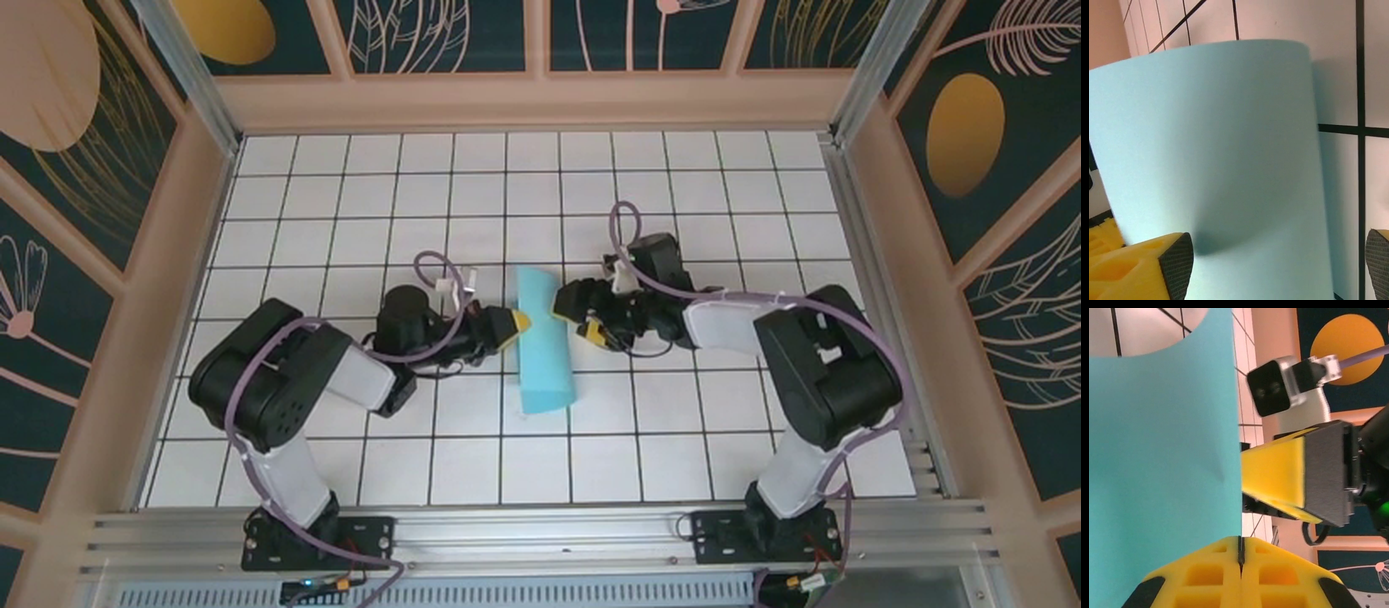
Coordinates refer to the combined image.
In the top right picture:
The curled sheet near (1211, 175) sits 1.4 in from the gripper's fingertips.
